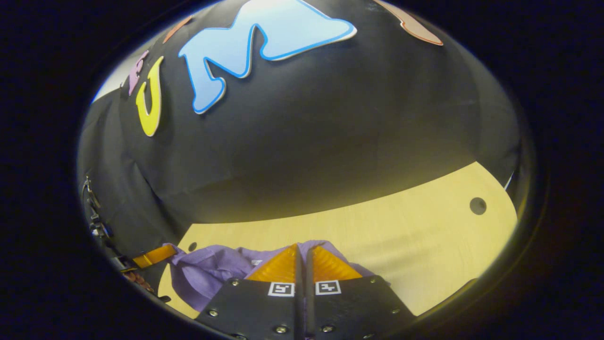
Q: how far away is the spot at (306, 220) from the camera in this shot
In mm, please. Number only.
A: 327
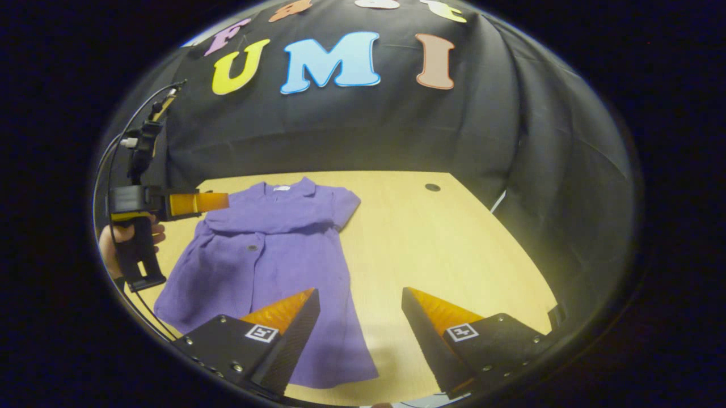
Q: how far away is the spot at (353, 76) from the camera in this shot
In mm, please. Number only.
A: 422
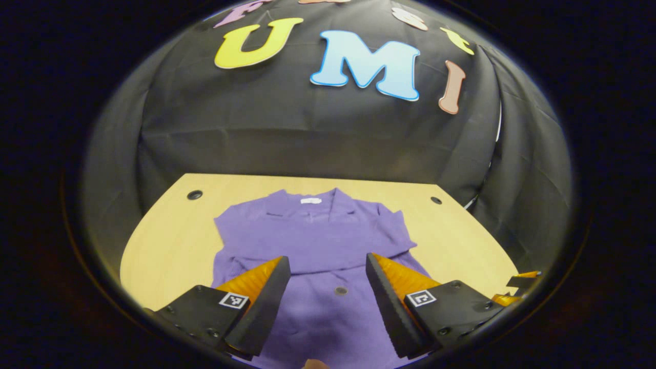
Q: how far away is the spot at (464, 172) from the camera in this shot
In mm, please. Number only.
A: 665
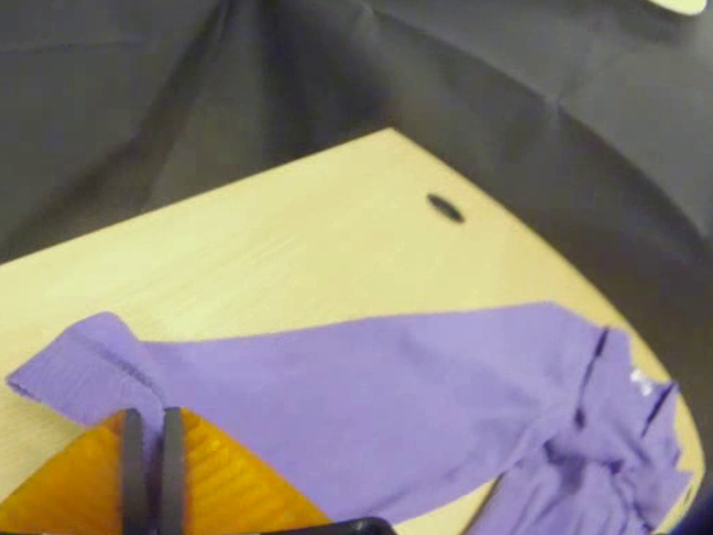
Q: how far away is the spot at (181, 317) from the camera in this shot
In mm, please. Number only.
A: 218
